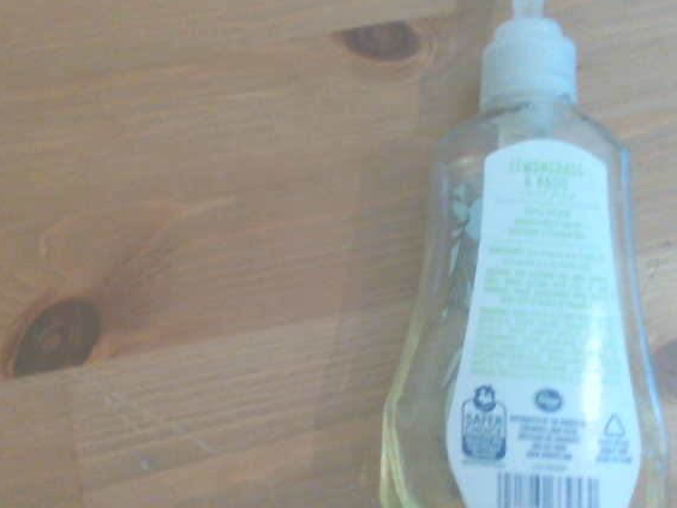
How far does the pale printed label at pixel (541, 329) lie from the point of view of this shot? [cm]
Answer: Looks like 17.6 centimetres.
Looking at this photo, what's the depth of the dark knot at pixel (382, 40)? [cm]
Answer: Its depth is about 24.2 centimetres.
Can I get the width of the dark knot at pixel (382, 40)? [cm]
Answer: Best guess: 1.3 centimetres.
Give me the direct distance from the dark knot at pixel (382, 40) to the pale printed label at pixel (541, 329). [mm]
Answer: About 114 millimetres.
